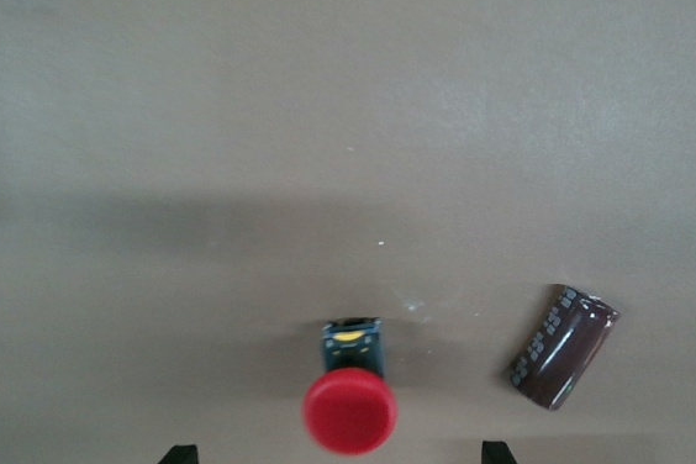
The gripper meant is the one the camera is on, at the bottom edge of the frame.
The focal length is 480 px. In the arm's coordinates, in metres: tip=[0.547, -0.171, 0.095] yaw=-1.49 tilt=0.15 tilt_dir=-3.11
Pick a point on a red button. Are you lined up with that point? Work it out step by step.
Red button: pixel (351, 404)
Spot straight below the gripper: (348, 403)
Error right in the picture ≈ 0.001 m
Error up in the picture ≈ 0.000 m
Picture right, in the arm's axes = (cos(yaw), sin(yaw)) = (cos(-1.49), sin(-1.49)) = (0.081, -0.997)
Picture up, in the arm's axes = (-sin(yaw), cos(yaw)) = (0.997, 0.081)
Move = error right × picture right + error up × picture up = 0.001 × (0.081, -0.997) + 0.000 × (0.997, 0.081) = (0.000, -0.001) m
Target = tip + move = (0.547, -0.171) + (0.000, -0.001) = (0.547, -0.172) m
Distance to move = √(0.000² + (-0.001)²) = 0.001 m
Lined up (within 0.02 m)? 0.001 < 0.02, so yes
